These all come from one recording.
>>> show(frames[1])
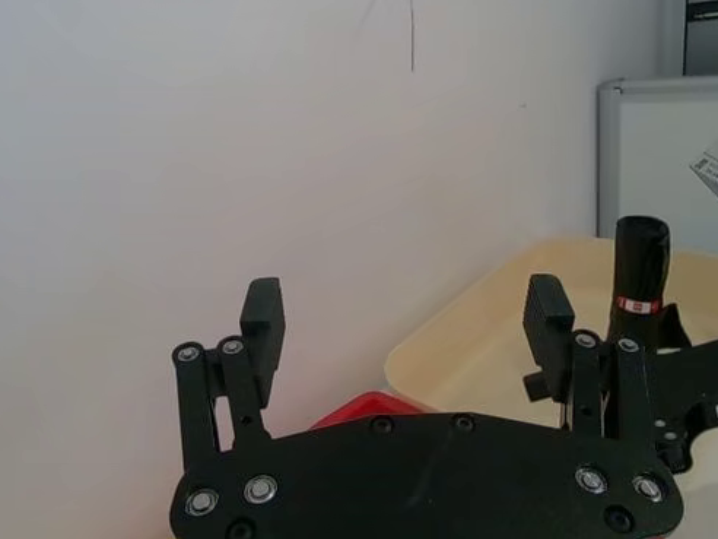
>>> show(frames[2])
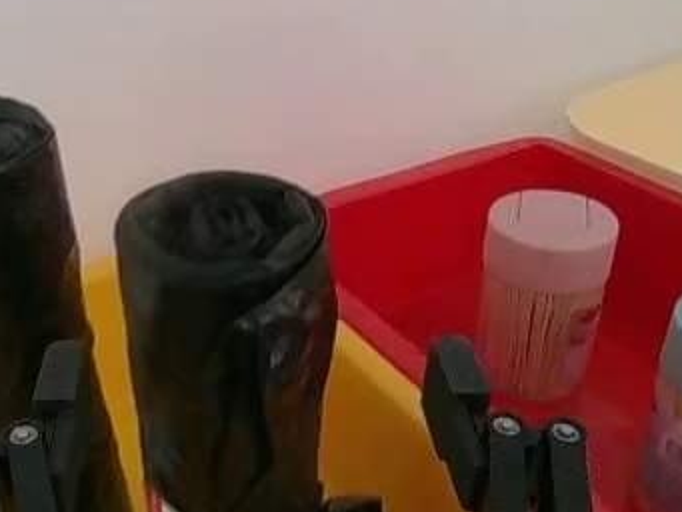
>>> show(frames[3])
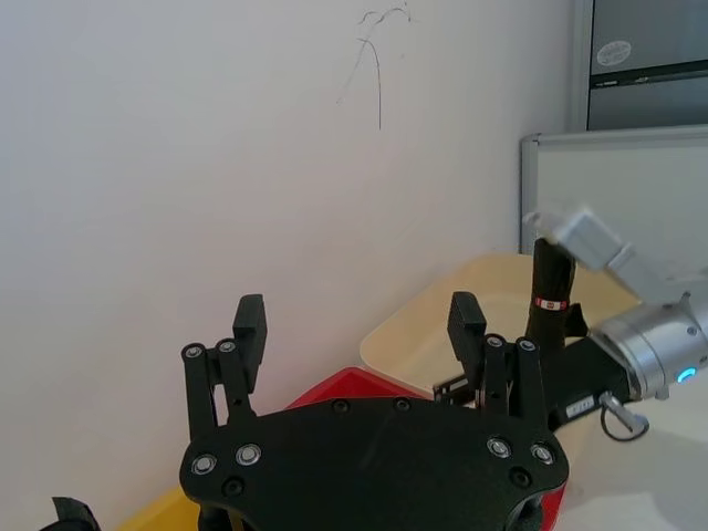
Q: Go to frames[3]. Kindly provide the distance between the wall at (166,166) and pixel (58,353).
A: around 17.6 cm
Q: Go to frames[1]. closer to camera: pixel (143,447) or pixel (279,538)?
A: pixel (279,538)
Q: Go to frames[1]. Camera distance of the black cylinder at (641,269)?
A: around 45.1 cm
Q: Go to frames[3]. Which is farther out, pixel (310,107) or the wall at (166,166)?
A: pixel (310,107)
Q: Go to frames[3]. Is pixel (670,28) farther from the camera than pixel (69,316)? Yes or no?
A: yes
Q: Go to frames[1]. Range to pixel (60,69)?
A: around 34.5 cm
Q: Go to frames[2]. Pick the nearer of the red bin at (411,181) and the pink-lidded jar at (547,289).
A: the pink-lidded jar
